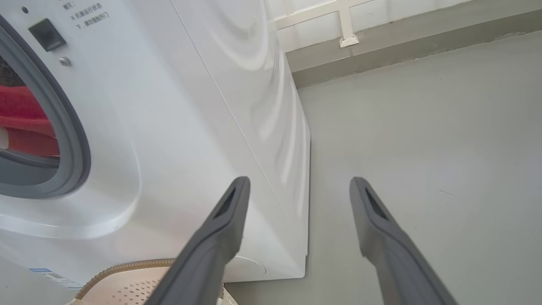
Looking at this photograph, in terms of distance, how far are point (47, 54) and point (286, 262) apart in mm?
382

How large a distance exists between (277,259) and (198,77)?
11.59 inches

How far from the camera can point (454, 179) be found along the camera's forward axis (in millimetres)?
489

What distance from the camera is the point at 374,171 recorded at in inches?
22.93

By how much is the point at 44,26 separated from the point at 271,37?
367 mm

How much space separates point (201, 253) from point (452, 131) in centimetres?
68.5

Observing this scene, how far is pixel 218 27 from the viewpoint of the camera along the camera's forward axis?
0.936ft

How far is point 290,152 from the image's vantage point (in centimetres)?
49.0

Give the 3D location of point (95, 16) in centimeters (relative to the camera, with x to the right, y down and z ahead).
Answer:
(-12.4, -9.6, 18.0)

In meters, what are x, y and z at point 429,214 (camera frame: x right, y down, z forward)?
(0.297, 0.118, 0.458)

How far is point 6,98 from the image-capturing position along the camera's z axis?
280mm

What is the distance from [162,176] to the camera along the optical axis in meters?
0.289

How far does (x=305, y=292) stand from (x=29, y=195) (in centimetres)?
45.4

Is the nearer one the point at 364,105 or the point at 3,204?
the point at 3,204

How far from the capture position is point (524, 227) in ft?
1.240

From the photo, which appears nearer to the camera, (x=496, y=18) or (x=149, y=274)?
(x=149, y=274)

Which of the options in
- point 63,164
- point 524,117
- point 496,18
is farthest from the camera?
point 496,18

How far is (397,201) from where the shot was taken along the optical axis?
0.506 metres

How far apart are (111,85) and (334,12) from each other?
0.989 m

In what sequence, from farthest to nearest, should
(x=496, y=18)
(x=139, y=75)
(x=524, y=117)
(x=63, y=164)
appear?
1. (x=496, y=18)
2. (x=524, y=117)
3. (x=63, y=164)
4. (x=139, y=75)

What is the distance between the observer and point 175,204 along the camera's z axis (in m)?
0.325

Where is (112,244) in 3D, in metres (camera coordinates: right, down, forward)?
(-0.252, 0.146, 0.425)

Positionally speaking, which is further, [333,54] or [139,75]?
[333,54]
